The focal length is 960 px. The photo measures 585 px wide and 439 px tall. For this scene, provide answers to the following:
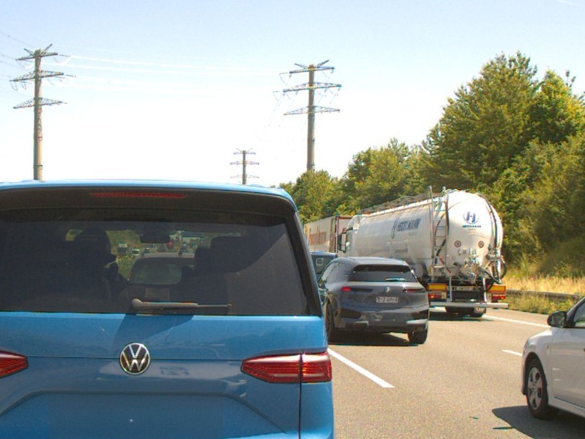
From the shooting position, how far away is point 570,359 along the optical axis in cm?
940

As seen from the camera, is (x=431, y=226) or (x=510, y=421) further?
(x=431, y=226)

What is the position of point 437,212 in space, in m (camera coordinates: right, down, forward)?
(4.40, -0.17, 29.82)

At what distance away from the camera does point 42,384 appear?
3918mm

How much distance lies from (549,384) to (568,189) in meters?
47.6

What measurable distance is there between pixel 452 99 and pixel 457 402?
6672 centimetres

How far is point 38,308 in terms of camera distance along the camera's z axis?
404 cm

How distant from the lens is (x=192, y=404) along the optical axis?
4.06 meters

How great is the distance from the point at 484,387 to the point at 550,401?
266 cm

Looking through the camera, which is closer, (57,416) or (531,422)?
(57,416)

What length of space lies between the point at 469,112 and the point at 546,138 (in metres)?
5.50

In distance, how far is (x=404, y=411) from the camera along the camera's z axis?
404 inches

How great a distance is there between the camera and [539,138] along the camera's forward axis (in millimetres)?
66510

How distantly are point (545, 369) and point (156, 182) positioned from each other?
20.7 ft

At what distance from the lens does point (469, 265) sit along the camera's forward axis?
29.2m

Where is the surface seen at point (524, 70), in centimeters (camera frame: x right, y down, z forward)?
(1600, -979, 6879)

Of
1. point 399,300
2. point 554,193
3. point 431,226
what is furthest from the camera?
point 554,193

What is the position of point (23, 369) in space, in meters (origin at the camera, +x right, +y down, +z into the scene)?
(-1.13, 0.60, 3.94)

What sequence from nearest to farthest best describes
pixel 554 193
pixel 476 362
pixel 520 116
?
pixel 476 362 < pixel 554 193 < pixel 520 116

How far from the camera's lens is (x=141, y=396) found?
13.1ft

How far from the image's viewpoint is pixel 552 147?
2473 inches

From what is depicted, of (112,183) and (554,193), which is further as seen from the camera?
(554,193)

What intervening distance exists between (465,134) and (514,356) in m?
52.9
